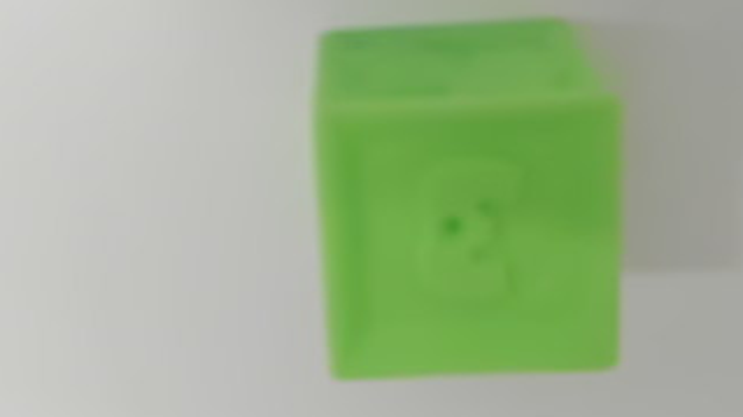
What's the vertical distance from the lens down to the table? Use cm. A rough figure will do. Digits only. 25
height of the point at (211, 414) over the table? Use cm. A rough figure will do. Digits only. 0
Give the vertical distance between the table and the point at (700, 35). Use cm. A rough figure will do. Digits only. 0
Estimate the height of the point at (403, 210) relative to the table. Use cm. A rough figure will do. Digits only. 5
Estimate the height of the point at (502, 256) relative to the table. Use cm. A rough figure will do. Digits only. 5
